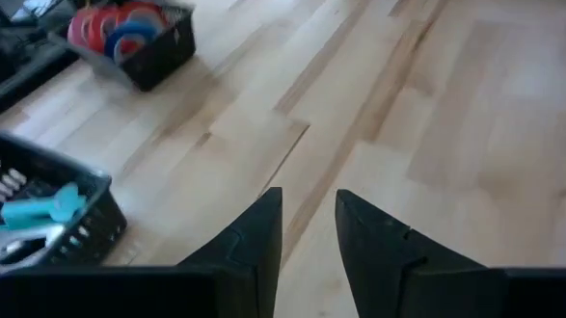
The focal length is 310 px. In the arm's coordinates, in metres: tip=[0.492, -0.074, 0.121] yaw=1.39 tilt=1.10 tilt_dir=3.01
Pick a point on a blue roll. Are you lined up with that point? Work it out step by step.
Blue roll: at (127, 34)
Going straight down, the gripper lands at: (314, 297)
Offset right in the picture: about -0.190 m
Offset up in the picture: about 0.270 m
Picture right, in the arm's axes = (cos(yaw), sin(yaw)) = (cos(1.39), sin(1.39)) = (0.180, 0.984)
Picture up, in the arm's axes = (-sin(yaw), cos(yaw)) = (-0.984, 0.180)
Move = offset right * picture right + offset up * picture up = -0.190 * (0.180, 0.984) + 0.270 * (-0.984, 0.180) = (-0.300, -0.138) m
Goal = tip + move = (0.492, -0.074) + (-0.300, -0.138) = (0.192, -0.212) m
Length of the move = sqrt((-0.300)^2 + (-0.138)^2) = 0.330 m
Lined up (within 0.02 m)? 0.330 >= 0.02, so no
